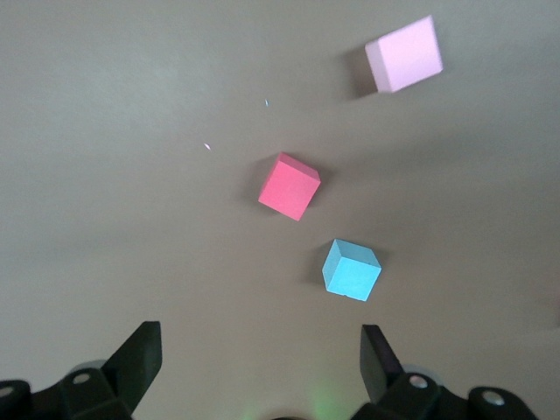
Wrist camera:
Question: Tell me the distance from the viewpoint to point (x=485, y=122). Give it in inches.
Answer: 18.2 inches

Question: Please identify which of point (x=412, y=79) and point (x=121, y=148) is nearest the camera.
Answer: point (x=412, y=79)

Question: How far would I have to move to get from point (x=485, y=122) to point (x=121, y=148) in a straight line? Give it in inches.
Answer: 19.8 inches

